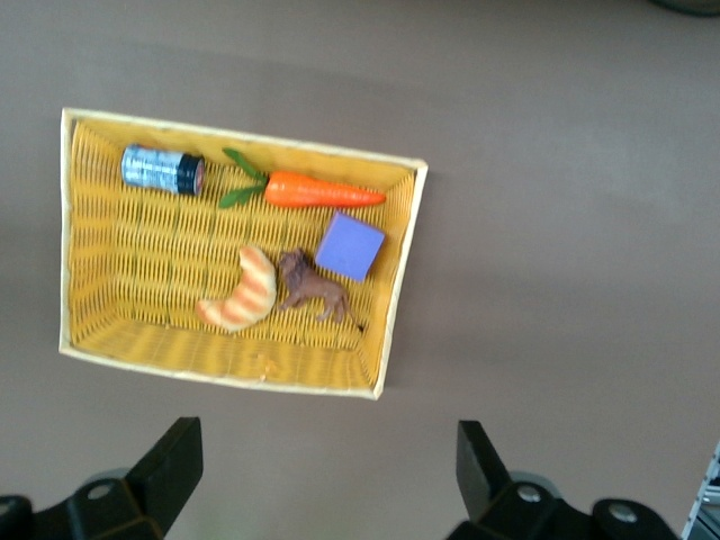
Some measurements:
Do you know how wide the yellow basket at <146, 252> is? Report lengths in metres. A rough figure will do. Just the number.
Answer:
0.38
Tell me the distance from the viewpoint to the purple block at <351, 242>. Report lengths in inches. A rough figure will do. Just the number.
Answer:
20
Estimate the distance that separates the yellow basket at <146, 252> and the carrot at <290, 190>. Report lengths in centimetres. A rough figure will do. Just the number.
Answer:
20
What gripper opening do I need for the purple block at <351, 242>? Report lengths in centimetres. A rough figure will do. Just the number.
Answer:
6
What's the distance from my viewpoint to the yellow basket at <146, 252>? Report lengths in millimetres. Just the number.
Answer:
546
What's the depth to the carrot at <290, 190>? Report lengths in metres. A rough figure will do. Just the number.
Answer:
0.51
